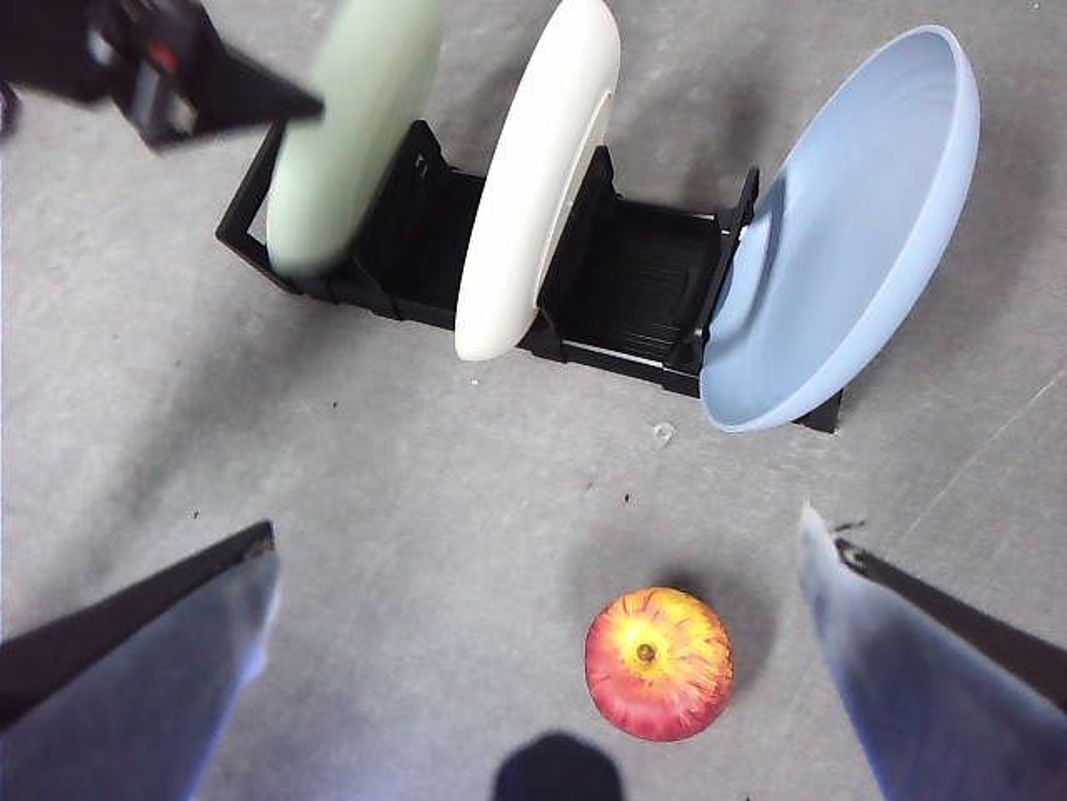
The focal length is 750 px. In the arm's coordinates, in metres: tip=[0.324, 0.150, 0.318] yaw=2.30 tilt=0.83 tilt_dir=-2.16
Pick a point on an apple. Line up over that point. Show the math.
Apple: pixel (661, 663)
Going straight down, the gripper lands at: (676, 665)
Error right in the image ≈ -0.007 m
Error up in the image ≈ 0.001 m
Image right, in the arm's axes = (cos(yaw), sin(yaw)) = (cos(2.30), sin(2.30)) = (-0.666, 0.746)
Image up, in the arm's axes = (-sin(yaw), cos(yaw)) = (-0.746, -0.666)
Move = error right * image right + error up * image up = -0.007 * (-0.666, 0.746) + 0.001 * (-0.746, -0.666) = (0.004, -0.006) m
Goal = tip + move = (0.324, 0.150) + (0.004, -0.006) = (0.328, 0.144) m
Distance to move = sqrt(0.004^2 + (-0.006)^2) = 0.007 m
Already lined up (within 0.02 m)? 0.007 < 0.02, so yes
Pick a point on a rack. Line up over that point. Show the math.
Rack: pixel (617, 284)
Going straight down, the gripper lands at: (676, 665)
Error right in the image ≈ -0.027 m
Error up in the image ≈ 0.236 m
Image right, in the arm's axes = (cos(yaw), sin(yaw)) = (cos(2.30), sin(2.30)) = (-0.666, 0.746)
Image up, in the arm's axes = (-sin(yaw), cos(yaw)) = (-0.746, -0.666)
Move = error right * image right + error up * image up = -0.027 * (-0.666, 0.746) + 0.236 * (-0.746, -0.666) = (-0.158, -0.177) m
Goal = tip + move = (0.324, 0.150) + (-0.158, -0.177) = (0.166, -0.027) m
Distance to move = sqrt((-0.158)^2 + (-0.177)^2) = 0.237 m
Already lined up (within 0.02 m)? 0.237 >= 0.02, so no
